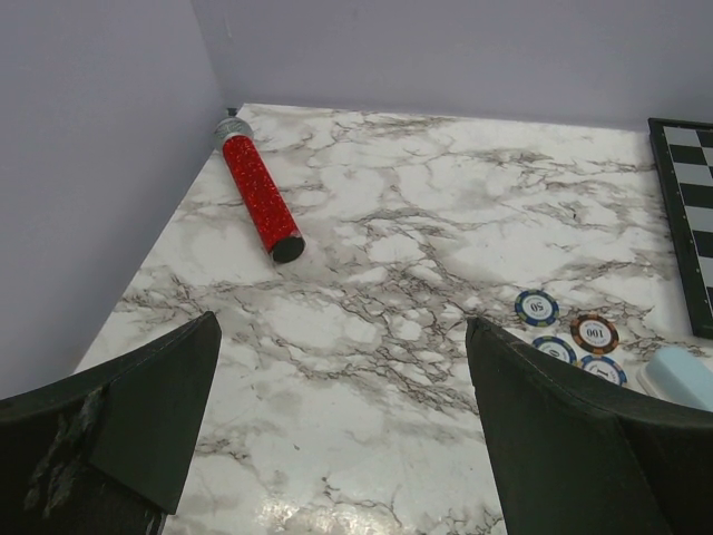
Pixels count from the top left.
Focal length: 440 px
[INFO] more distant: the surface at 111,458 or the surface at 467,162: The surface at 467,162
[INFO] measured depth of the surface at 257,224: 456 mm
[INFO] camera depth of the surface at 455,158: 547 mm
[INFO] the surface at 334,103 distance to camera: 635 mm
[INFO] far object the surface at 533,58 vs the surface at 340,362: The surface at 533,58
